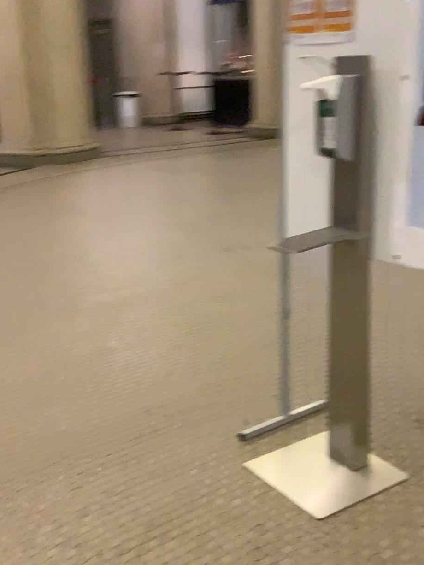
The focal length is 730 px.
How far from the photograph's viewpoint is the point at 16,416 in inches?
117

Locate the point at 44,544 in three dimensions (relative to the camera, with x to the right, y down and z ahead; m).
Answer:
(-0.49, 0.77, 2.17)

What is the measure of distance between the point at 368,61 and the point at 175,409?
1567 millimetres

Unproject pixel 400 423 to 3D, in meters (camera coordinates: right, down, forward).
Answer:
(0.71, 0.54, 2.76)

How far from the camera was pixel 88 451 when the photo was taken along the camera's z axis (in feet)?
8.82

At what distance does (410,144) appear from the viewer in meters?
2.07

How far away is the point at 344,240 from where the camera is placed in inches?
87.7

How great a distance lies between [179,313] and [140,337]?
1.24ft

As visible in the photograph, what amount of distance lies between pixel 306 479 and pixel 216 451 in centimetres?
37

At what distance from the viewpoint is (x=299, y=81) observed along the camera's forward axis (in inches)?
93.4

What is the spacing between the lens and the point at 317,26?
2252 millimetres

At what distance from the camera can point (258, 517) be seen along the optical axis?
226 centimetres

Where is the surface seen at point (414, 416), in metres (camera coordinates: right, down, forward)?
(0.78, 0.52, 2.81)

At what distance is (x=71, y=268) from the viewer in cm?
497

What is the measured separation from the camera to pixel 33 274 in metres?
4.87

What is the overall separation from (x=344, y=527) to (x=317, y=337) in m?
1.58
